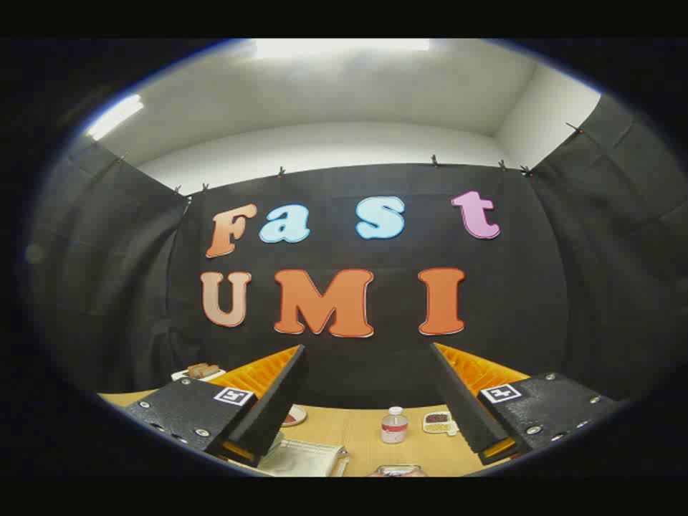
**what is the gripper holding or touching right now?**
nothing, it's open and empty

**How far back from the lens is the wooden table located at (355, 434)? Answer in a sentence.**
The wooden table located at (355, 434) appears at a camera distance of 51.2 centimeters.

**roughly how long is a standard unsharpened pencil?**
about 19 cm

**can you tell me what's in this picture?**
a fisheye view of two open gripper jaws over a wooden table with a small bottle and some other items, with colorful letters spelling "fast umi" on a black curtain behind it.

